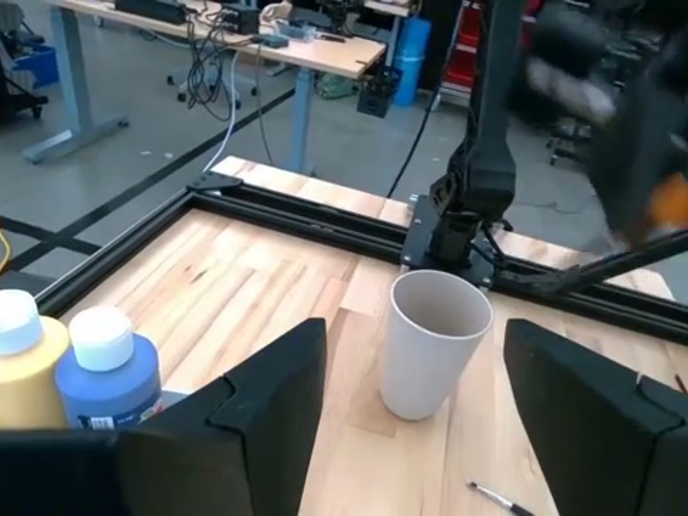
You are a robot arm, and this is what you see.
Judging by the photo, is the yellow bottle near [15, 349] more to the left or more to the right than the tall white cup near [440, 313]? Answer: left
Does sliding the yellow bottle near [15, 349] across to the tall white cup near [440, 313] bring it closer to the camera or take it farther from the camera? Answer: farther
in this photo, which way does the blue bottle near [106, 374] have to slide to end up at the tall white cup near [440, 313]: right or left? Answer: right
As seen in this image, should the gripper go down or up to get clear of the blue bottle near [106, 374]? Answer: up
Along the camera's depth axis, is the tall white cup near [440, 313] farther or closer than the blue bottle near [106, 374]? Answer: farther
